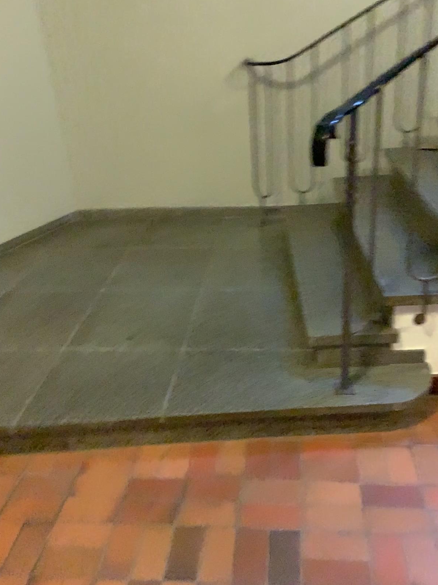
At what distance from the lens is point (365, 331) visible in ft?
7.60

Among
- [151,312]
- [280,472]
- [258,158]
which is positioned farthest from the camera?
[258,158]

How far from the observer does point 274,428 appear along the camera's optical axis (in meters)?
2.27

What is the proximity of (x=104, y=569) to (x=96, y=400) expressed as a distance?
2.21 ft

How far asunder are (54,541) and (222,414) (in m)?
0.71

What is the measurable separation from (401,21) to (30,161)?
2481 millimetres

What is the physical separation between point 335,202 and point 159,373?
6.53 ft

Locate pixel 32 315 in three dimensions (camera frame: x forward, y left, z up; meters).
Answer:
(2.98, 0.94, -0.12)

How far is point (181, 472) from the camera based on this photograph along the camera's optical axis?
2153 millimetres

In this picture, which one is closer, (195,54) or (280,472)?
(280,472)

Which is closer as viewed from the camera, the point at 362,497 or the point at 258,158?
the point at 362,497

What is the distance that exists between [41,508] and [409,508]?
124 cm

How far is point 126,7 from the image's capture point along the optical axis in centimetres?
359

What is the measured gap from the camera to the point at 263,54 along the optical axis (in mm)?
3614

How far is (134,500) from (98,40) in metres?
2.88

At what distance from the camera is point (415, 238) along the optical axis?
2.63 meters

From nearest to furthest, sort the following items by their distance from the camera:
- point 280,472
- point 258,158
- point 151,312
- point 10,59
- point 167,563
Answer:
point 167,563 < point 280,472 < point 151,312 < point 10,59 < point 258,158

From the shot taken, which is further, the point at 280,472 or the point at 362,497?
the point at 280,472

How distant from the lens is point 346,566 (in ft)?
5.76

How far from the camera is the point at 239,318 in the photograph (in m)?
2.80

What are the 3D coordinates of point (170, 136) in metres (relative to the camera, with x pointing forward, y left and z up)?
(3.93, 0.33, 1.05)

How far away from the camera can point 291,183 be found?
3.97 meters

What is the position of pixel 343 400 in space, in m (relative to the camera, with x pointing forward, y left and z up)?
(2.21, -0.47, -0.41)
